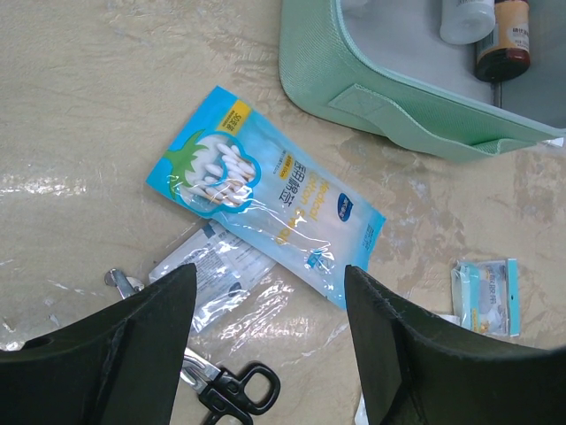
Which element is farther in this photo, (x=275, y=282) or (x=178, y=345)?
(x=275, y=282)

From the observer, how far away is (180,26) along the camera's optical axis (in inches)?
9.53

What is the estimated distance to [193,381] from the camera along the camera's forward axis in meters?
0.224

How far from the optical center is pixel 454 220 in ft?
1.098

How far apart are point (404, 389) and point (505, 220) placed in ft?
1.171

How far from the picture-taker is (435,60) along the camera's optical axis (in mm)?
329

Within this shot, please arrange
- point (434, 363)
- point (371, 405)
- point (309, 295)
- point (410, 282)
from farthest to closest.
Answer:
point (410, 282) > point (309, 295) > point (371, 405) > point (434, 363)

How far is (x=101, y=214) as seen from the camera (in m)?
0.213

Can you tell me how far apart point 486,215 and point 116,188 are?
34.3 cm

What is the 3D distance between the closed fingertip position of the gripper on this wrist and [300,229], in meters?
0.099

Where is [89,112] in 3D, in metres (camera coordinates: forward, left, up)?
(0.215, 0.125, 0.064)

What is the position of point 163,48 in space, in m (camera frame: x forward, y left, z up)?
(0.236, 0.087, 0.115)

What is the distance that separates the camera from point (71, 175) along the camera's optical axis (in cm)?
20.8

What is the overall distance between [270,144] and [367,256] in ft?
0.389

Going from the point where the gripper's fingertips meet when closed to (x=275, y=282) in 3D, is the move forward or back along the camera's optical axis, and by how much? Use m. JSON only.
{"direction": "forward", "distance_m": 0.108}

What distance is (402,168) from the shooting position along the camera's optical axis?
0.313 metres

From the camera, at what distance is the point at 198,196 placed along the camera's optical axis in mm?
219

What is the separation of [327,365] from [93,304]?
17.3 centimetres

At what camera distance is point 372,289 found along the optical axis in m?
0.111

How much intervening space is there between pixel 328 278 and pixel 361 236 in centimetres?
4.8

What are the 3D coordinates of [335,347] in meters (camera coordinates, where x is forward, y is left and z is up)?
(0.272, -0.037, -0.104)

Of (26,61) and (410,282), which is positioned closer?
(26,61)

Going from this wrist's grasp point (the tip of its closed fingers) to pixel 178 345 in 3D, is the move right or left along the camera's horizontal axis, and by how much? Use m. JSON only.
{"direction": "left", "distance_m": 0.031}

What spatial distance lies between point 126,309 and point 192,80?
0.636 ft

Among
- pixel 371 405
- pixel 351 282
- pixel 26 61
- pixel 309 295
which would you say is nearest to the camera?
pixel 371 405

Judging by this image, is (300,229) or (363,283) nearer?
(363,283)

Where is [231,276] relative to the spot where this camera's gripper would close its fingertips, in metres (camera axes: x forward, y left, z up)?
(0.083, 0.030, -0.017)
